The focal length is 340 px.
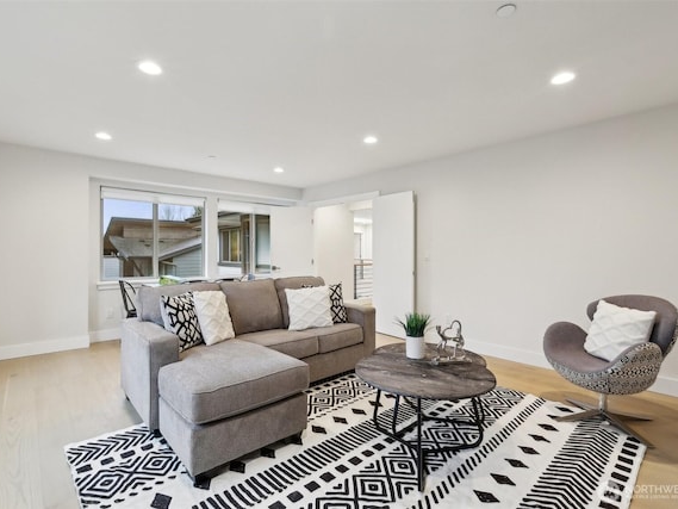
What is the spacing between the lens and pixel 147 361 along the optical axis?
6.83 feet

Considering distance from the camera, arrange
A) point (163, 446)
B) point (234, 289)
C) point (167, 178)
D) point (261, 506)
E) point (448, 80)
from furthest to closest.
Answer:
point (167, 178), point (234, 289), point (448, 80), point (163, 446), point (261, 506)

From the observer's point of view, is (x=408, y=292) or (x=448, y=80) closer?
(x=448, y=80)

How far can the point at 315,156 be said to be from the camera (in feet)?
14.3

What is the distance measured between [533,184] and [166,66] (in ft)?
11.8

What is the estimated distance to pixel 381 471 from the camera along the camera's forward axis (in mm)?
1841

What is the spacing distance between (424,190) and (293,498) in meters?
3.87

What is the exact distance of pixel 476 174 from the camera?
414 cm

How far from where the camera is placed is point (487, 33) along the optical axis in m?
1.94

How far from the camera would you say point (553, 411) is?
8.50 ft

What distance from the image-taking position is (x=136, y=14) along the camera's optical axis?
1.71 metres

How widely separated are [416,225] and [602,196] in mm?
2000

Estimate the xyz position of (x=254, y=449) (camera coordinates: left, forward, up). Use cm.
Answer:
(48, 190, -111)

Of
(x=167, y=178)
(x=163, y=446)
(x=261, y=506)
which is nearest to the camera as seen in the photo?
(x=261, y=506)

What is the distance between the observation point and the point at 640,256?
3.10m

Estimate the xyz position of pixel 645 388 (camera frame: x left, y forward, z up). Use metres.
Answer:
(-1.95, 2.25, -0.85)

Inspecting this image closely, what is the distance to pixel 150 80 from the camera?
2358 mm

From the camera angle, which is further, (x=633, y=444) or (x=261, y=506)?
(x=633, y=444)

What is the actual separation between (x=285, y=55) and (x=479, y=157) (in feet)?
9.33

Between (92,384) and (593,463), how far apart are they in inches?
149

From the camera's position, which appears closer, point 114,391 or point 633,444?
point 633,444

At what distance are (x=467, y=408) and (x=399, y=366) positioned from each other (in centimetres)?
85

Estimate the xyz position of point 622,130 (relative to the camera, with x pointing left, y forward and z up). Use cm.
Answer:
(-256, 318, 112)
